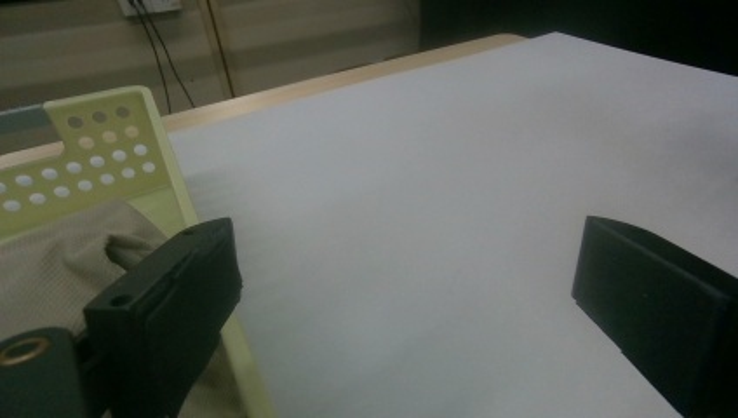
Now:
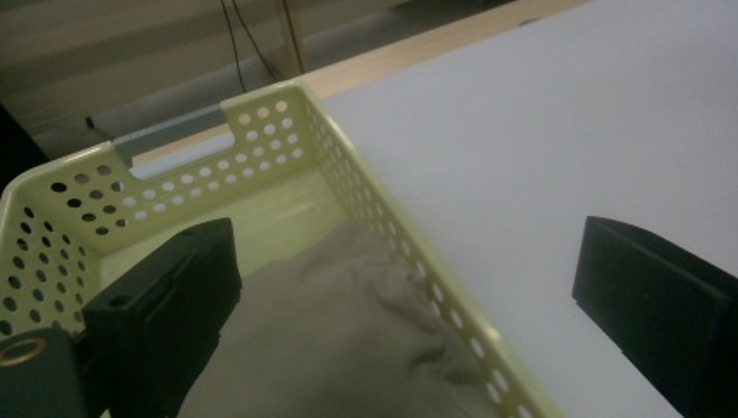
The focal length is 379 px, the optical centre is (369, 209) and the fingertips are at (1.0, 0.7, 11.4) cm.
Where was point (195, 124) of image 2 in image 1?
[5, 122]
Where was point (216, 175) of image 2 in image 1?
[40, 185]
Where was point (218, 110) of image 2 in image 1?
[37, 110]
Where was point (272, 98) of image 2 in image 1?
[109, 102]
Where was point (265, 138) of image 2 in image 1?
[104, 147]
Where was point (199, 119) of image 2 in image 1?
[10, 117]
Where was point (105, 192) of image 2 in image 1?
out of view
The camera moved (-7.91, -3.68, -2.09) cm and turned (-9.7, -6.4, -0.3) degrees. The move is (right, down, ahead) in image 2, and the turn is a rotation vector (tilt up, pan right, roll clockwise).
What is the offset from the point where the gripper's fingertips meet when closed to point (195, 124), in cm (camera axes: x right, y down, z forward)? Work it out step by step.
Same point in image 1: (5, 122)
Lens distortion: small
With the camera's turn undone = (5, 122) rotated by (9.7, 6.4, 0.3) degrees = (63, 61)
Disparity in x = 63 - 195 = -132 px
Pixels from centre = 63 - 369 = -306 px
Depth = (focal length * move right - pixels from centre * move ahead) / disparity = (379 * (-7.91) - (-306) * (-2.09)) / (-132) = (-2997.89 - 639.54) / (-132) = -3637.43 / (-132) = 27.6 cm
Right of the camera = (x - centre x) * depth / focal length = (195 - 369) * 27.6 / 379 = -12.7 cm
Down from the camera = (y - centre y) * depth / focal length = (124 - 209) * 27.6 / 379 = -6.2 cm
Offset = (right, down, depth) - fingertips = (-12.7, -6.2, 27.6) - (1.0, 0.7, 11.4) = (-13.7, -6.9, 16.2) cm
If I closed now, would that point be between the fingertips? no
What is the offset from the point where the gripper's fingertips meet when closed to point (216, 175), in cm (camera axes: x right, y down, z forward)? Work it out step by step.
Same point in image 1: (40, 185)
Lens distortion: small
With the camera's turn undone = (40, 185) rotated by (9.7, 6.4, 0.3) degrees = (101, 123)
Disparity in x = 101 - 216 = -115 px
Pixels from centre = 101 - 369 = -268 px
Depth = (focal length * move right - pixels from centre * move ahead) / disparity = (379 * (-7.91) - (-268) * (-2.09)) / (-115) = (-2997.89 - 560.12) / (-115) = -3558.01 / (-115) = 30.9 cm
Right of the camera = (x - centre x) * depth / focal length = (216 - 369) * 30.9 / 379 = -12.5 cm
Down from the camera = (y - centre y) * depth / focal length = (175 - 209) * 30.9 / 379 = -2.8 cm
Offset = (right, down, depth) - fingertips = (-12.5, -2.8, 30.9) - (1.0, 0.7, 11.4) = (-13.5, -3.5, 19.5) cm
If I closed now, would that point be between the fingertips? no
